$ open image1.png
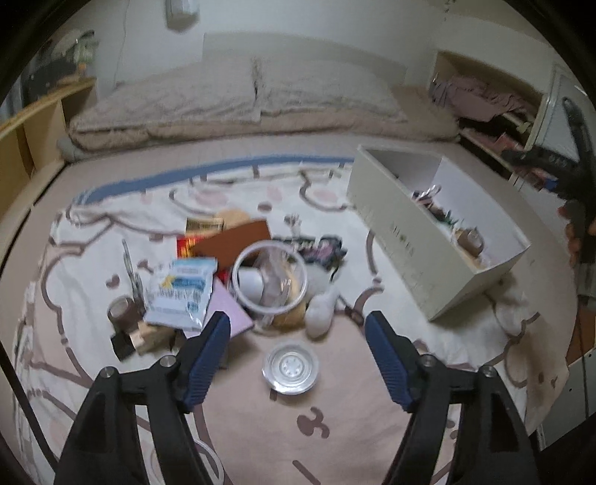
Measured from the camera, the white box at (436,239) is two hundred forty-six millimetres away.
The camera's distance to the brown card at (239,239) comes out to two hundred seventy millimetres.
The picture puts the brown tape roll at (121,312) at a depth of two hundred three millimetres.
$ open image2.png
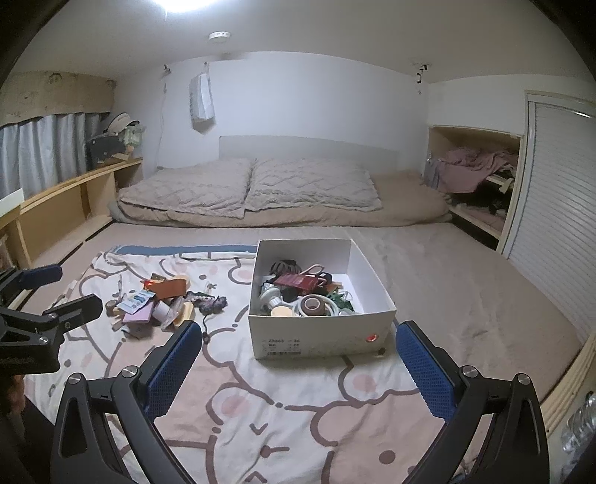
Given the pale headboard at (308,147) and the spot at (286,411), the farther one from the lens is the pale headboard at (308,147).
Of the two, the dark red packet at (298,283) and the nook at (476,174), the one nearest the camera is the dark red packet.
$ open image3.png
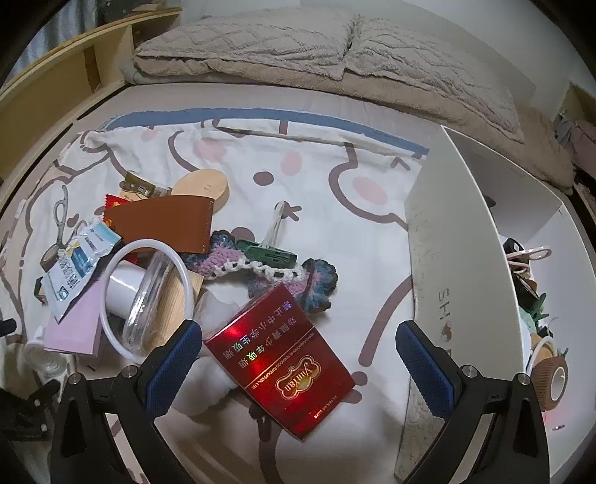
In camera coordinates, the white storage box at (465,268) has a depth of one hundred seventeen millimetres.
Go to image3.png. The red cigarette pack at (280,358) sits one hundred thirty millimetres from the camera.
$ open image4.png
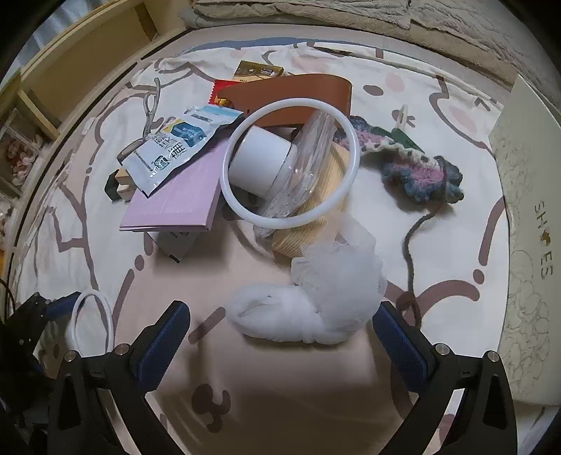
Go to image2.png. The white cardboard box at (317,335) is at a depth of three hundred fifty-seven millimetres.
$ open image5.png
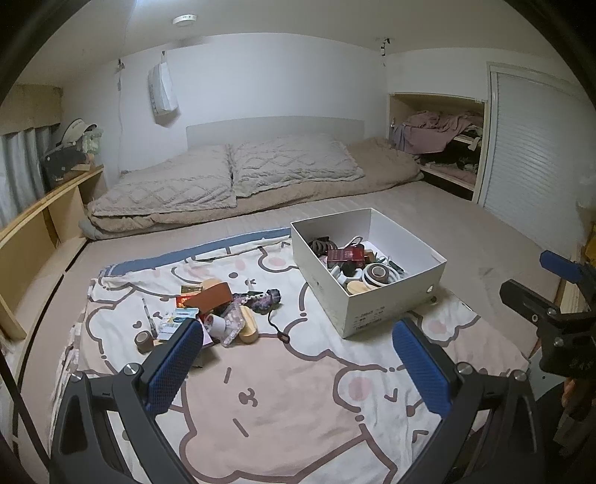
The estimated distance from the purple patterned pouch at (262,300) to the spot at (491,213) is one thousand one hundred sixty-seven millimetres.
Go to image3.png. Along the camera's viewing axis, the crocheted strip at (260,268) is one hundred seventy millimetres out.
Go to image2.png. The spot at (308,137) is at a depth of one thousand two hundred seventy-two millimetres.
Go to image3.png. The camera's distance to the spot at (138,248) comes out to one hundred forty millimetres.
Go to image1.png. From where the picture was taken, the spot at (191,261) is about two hundred forty-nine millimetres away.
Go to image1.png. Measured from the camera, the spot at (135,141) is five hundred fifteen millimetres away.
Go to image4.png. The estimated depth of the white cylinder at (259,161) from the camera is one hundred seven millimetres.
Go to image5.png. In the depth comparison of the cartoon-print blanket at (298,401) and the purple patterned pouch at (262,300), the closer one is the cartoon-print blanket.
